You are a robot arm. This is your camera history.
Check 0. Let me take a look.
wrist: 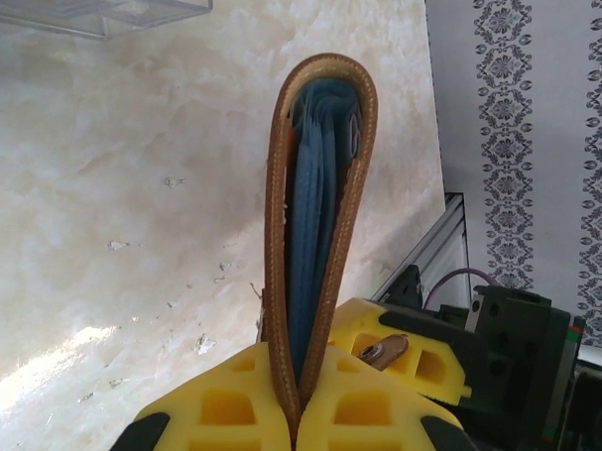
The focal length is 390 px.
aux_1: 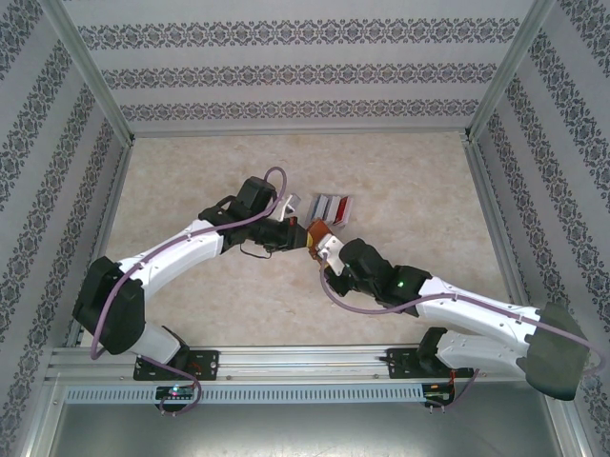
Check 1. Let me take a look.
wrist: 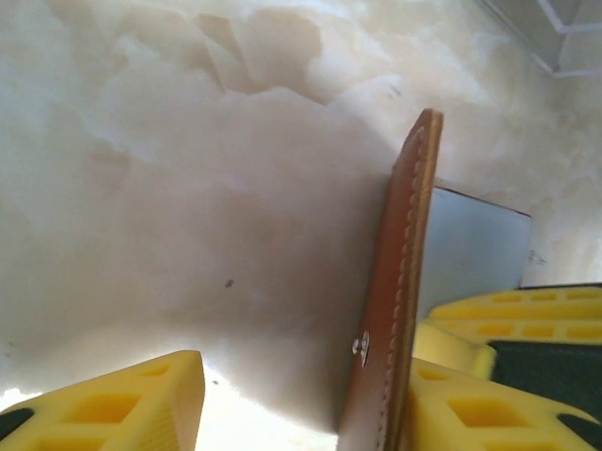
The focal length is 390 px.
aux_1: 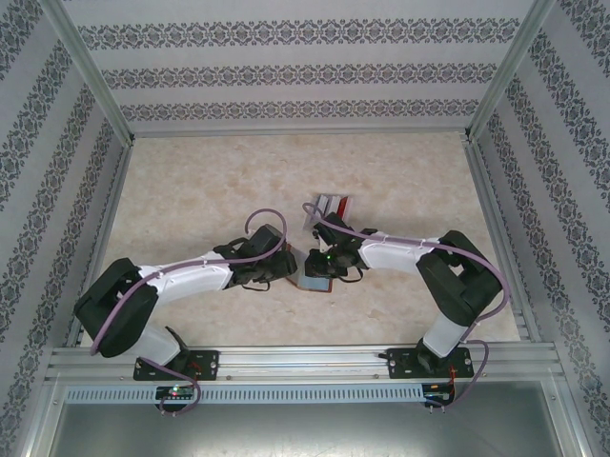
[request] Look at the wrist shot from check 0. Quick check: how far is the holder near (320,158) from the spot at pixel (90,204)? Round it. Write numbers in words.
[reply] Seventeen centimetres
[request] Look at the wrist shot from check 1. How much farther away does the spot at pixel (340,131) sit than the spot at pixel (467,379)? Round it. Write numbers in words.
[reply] Six centimetres
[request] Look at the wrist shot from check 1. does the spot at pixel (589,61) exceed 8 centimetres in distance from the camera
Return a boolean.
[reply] True
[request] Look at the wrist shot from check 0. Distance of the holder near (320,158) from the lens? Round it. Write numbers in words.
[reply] Eight centimetres
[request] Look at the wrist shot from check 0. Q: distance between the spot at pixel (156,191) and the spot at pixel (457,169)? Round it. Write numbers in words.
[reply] Fifty-five centimetres
